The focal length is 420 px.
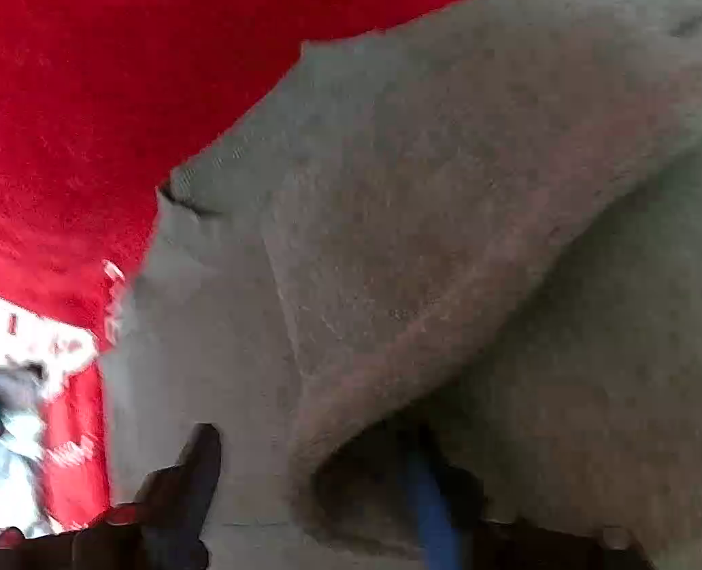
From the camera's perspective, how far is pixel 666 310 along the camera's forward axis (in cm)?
9.7

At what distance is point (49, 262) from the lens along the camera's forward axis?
0.909 feet

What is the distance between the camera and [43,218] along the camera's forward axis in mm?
224

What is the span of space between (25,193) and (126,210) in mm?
73

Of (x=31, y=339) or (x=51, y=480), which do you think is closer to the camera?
(x=31, y=339)

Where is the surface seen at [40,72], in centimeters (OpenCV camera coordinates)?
(-13.4, -10.1, 13.1)

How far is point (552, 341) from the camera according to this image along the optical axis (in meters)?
0.117

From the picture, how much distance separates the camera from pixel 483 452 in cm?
12.6

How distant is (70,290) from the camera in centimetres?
34.1

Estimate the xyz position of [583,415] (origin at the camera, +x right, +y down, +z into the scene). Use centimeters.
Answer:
(7.1, 3.7, 10.7)

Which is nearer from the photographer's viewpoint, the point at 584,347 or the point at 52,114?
the point at 584,347

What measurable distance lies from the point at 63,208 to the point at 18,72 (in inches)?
4.54

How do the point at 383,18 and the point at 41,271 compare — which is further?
the point at 41,271

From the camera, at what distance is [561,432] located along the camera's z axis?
0.363 ft

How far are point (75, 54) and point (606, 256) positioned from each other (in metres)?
0.214

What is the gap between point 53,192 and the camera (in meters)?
0.206

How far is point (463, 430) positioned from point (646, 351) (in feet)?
0.217

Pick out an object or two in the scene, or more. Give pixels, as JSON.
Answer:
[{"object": "sleeve cuff", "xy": [457, 273]}, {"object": "red cloth", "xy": [49, 35]}]
